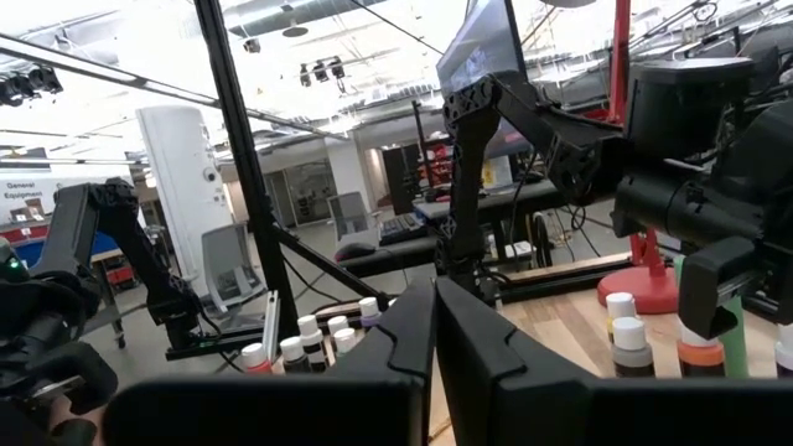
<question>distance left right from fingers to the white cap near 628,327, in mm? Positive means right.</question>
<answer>+203</answer>
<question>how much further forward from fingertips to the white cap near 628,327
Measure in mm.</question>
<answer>218</answer>
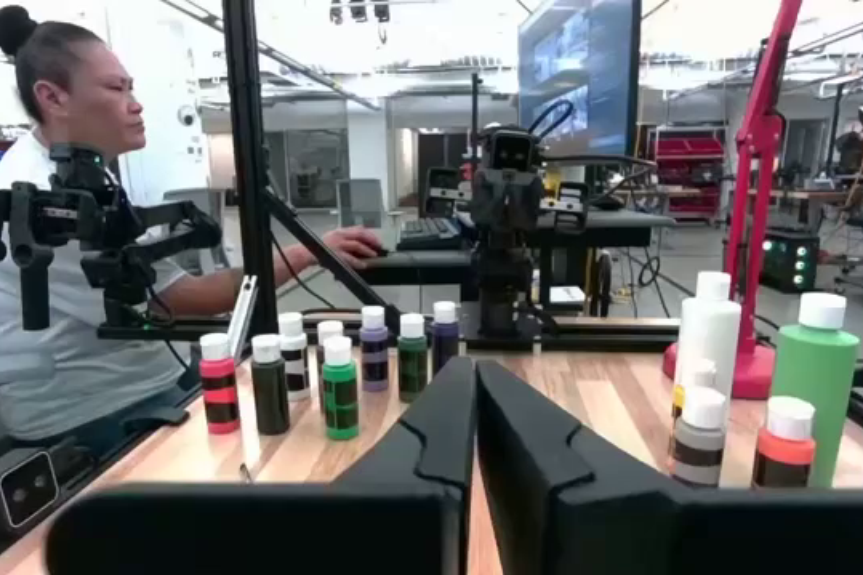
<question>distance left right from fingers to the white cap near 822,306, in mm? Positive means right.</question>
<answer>+281</answer>
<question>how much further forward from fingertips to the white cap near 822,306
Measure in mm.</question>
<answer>258</answer>
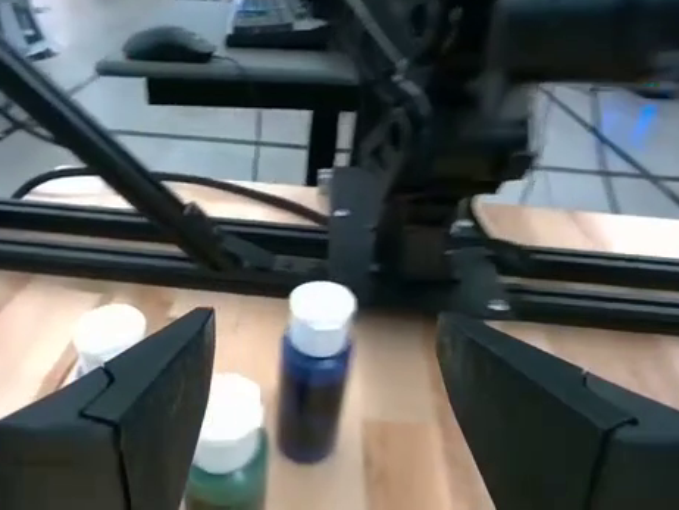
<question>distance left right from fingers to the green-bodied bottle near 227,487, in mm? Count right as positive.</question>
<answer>-30</answer>
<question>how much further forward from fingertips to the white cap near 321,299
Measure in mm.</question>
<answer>92</answer>
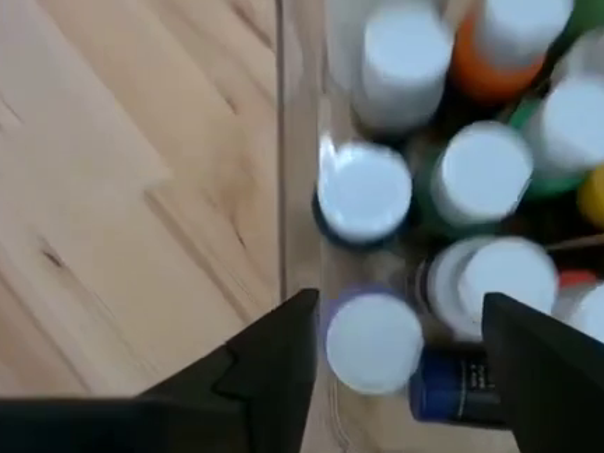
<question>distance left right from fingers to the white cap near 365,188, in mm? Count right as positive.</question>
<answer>-10</answer>
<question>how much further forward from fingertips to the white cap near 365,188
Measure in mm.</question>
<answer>30</answer>
